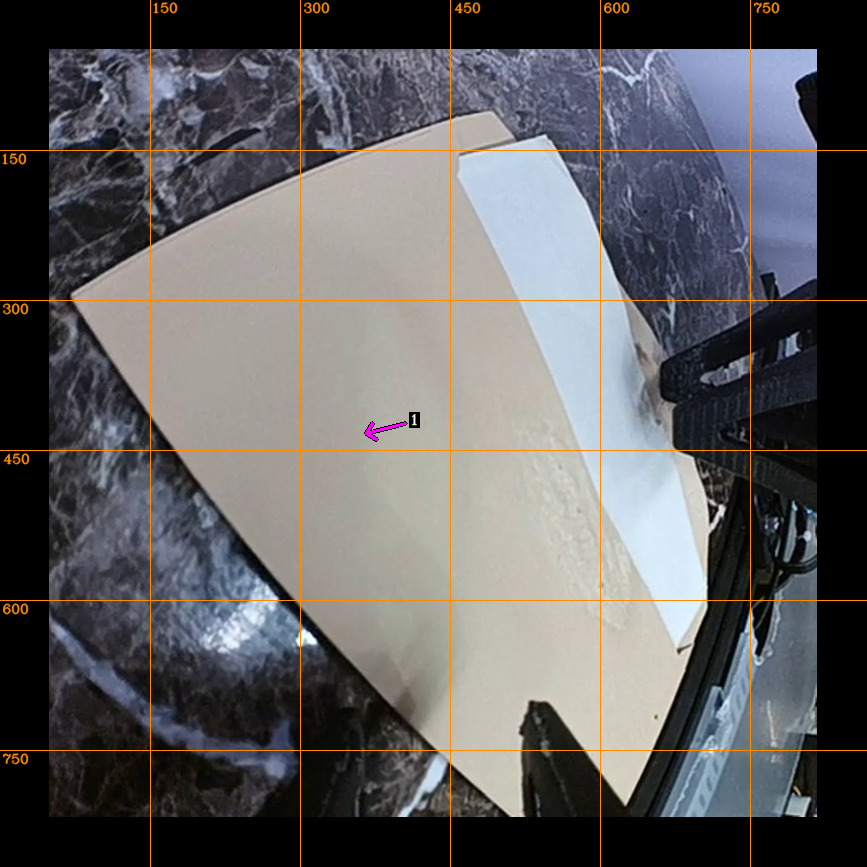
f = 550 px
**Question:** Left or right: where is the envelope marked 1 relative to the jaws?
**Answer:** Compared with the jaws, the envelope marked 1 is off to the left.

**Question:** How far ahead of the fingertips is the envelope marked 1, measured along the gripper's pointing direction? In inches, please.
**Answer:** In the pointing direction, the distance still to close between the jaws and the envelope marked 1 is 1.2 inches.

